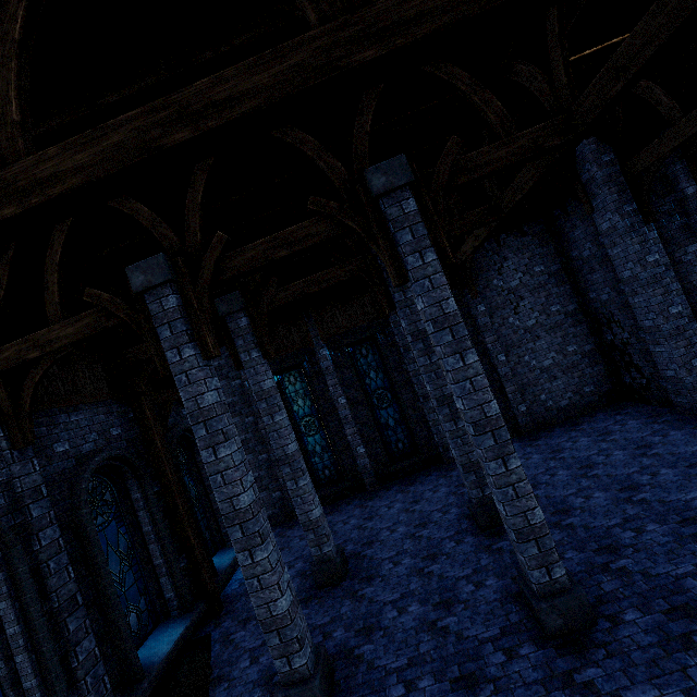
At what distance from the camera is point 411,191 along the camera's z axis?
5.32 meters

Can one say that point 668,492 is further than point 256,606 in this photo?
Yes

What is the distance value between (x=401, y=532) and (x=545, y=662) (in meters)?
4.87

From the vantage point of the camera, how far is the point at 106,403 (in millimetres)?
8219

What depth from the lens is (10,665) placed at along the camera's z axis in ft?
16.7

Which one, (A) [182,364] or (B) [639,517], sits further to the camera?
(B) [639,517]

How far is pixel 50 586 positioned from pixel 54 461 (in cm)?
207

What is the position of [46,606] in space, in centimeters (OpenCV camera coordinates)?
(-480, 409, 554)

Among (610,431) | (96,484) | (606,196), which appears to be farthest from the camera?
(610,431)

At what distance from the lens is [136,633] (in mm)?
7262

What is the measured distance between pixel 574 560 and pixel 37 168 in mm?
8879

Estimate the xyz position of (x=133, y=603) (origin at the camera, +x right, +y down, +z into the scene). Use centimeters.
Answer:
(-459, 545, 744)

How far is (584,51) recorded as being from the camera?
7285 mm

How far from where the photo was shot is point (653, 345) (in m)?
9.80

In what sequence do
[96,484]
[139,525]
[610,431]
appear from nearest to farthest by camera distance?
[96,484] < [139,525] < [610,431]

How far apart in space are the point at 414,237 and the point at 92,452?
306 inches

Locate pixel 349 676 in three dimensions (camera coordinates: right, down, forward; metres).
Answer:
(0.01, 5.21, 5.53)

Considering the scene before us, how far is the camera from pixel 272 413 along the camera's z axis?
8.37m

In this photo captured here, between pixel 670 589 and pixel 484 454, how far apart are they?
3.20 m

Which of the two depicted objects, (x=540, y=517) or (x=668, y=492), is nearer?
(x=540, y=517)

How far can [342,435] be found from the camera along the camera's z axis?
13258 millimetres

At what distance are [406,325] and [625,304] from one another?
7510 millimetres

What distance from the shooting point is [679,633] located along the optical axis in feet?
14.3
